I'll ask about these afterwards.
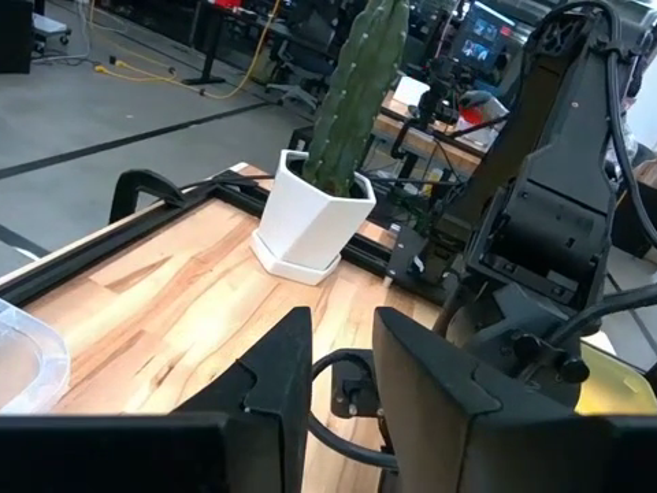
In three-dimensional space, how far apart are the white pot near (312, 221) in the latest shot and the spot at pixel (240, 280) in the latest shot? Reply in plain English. The Euclidean distance from the white pot near (312, 221) in the latest shot to the spot at pixel (240, 280) in the latest shot measures 0.12 m.
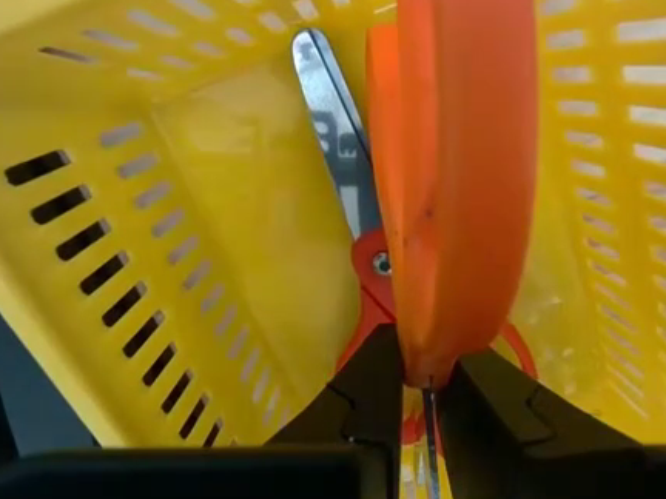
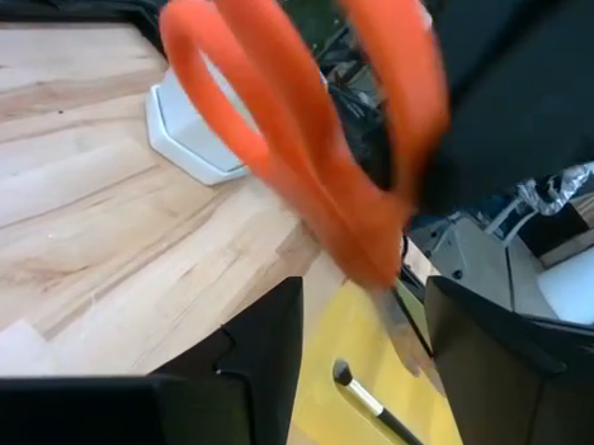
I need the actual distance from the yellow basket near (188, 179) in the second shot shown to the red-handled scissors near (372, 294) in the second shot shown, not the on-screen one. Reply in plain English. The estimated distance from the red-handled scissors near (372, 294) in the second shot shown to the yellow basket near (188, 179) in the second shot shown is 0.05 m.
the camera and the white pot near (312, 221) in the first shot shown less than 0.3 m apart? No.
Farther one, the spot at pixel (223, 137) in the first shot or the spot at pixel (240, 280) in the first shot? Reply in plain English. Measured from the camera, the farther of the spot at pixel (223, 137) in the first shot and the spot at pixel (240, 280) in the first shot is the spot at pixel (223, 137) in the first shot.
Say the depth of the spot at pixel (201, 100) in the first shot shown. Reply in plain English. The camera sees the spot at pixel (201, 100) in the first shot shown at a depth of 4.14 m.
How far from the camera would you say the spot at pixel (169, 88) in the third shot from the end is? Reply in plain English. The spot at pixel (169, 88) in the third shot from the end is at a depth of 4.11 m.
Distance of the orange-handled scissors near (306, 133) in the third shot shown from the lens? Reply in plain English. The orange-handled scissors near (306, 133) in the third shot shown appears at a camera distance of 0.06 m.
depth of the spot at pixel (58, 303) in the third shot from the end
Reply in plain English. The spot at pixel (58, 303) in the third shot from the end has a depth from the camera of 0.41 m.
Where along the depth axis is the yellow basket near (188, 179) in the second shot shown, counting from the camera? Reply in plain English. In camera coordinates, the yellow basket near (188, 179) in the second shot shown has a depth of 0.13 m.
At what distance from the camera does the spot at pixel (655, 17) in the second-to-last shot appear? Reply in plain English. In camera coordinates, the spot at pixel (655, 17) in the second-to-last shot has a depth of 0.07 m.
